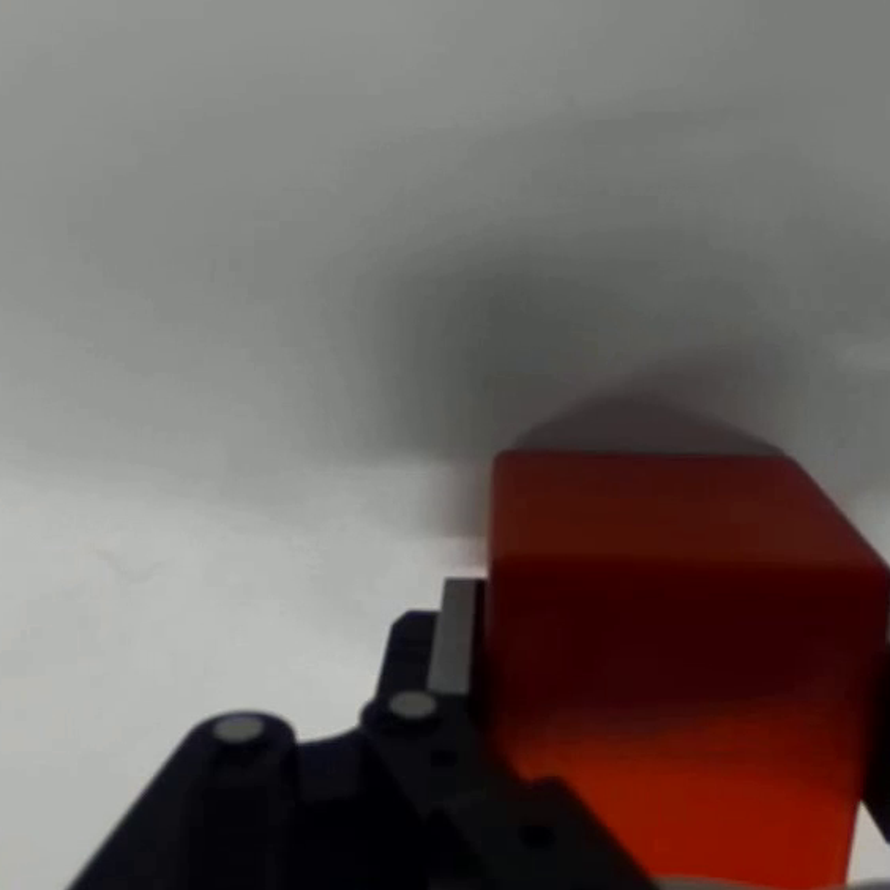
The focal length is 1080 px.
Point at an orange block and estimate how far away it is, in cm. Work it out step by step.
Location: (709, 813)
Endpoints: (485, 631), (888, 662)
Apparent span = sqrt((888 - 485)^2 + (662 - 631)^2) = 404 px
Real span ≈ 5.1 cm
Distance from the camera = focal length * real span / apparent span = 1080 * 5.1 / 404 = 13.6 cm
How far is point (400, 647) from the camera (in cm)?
15.0
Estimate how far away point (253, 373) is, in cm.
18.1
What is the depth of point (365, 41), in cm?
16.2
